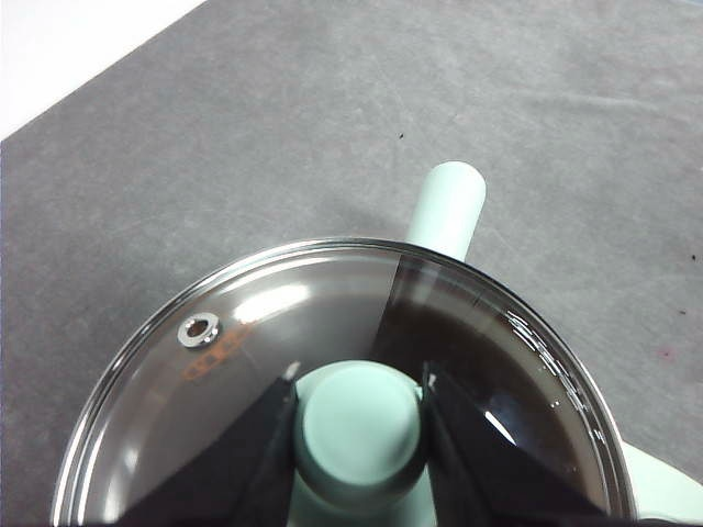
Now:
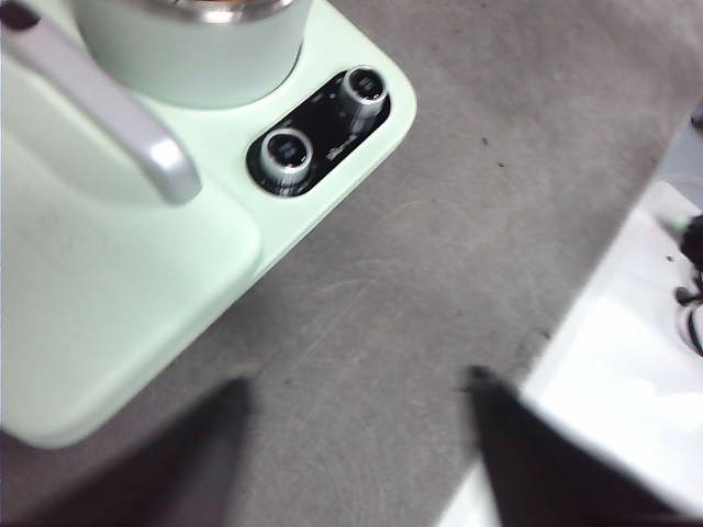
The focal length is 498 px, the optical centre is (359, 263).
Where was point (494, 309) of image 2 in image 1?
out of view
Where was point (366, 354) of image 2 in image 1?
out of view
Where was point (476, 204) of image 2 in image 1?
out of view
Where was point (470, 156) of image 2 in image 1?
out of view
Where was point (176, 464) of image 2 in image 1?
on the gripper
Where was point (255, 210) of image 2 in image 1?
out of view
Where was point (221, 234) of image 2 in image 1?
out of view
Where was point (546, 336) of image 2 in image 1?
out of view
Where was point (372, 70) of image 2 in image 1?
out of view
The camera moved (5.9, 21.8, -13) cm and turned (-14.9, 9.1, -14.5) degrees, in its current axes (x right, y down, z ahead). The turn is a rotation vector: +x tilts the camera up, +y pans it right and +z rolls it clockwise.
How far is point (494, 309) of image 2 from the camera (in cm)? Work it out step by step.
Match in image 1: out of view, so can't triangulate
Depth ≈ 41.3 cm
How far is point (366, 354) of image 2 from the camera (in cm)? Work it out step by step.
Match in image 1: out of view, so can't triangulate
Depth ≈ 37.4 cm
